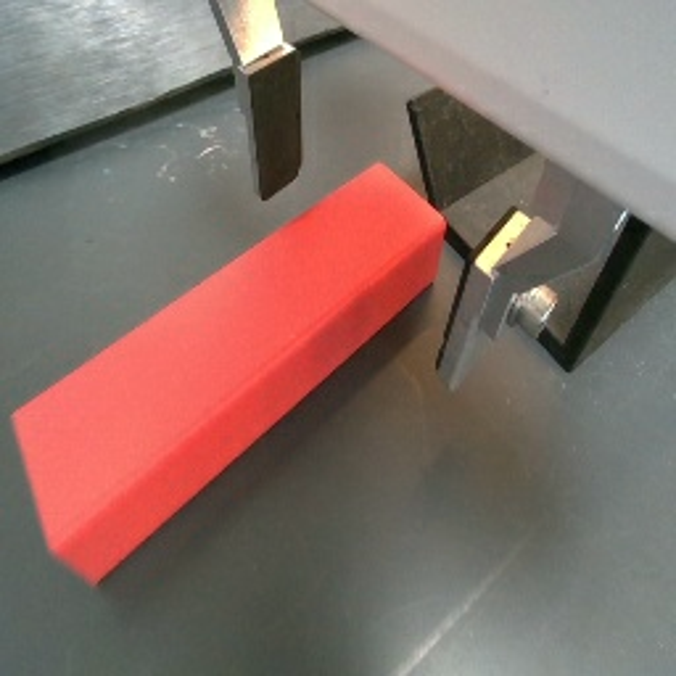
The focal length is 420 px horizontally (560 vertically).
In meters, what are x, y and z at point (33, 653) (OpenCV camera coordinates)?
(-0.083, 0.065, 0.114)

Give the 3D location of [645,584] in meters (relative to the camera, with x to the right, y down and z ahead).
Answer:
(0.094, 0.055, 0.122)

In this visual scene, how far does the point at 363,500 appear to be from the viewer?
135 millimetres

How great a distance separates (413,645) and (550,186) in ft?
0.319

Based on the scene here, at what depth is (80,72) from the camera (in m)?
0.226

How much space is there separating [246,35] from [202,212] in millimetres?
89

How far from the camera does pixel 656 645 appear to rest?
0.377ft

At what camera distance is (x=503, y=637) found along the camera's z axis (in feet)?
0.380

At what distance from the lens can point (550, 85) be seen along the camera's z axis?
0.060m

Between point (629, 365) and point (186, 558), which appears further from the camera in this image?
point (629, 365)

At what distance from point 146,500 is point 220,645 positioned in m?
0.037

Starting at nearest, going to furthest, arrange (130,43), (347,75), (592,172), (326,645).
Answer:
1. (592,172)
2. (326,645)
3. (130,43)
4. (347,75)

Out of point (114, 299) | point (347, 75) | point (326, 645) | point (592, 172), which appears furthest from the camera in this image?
point (347, 75)

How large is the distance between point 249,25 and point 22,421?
0.369 feet

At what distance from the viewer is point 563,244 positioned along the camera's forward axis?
9.4 centimetres

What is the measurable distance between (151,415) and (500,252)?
0.105 meters

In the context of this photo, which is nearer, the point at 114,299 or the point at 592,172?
the point at 592,172

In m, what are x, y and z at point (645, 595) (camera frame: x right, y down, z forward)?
(0.093, 0.056, 0.121)

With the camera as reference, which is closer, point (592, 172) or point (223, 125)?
point (592, 172)

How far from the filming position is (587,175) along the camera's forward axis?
62 mm

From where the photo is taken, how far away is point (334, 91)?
0.262 m

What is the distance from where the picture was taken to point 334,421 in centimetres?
14.9

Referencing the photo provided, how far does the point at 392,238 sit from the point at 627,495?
0.103 meters
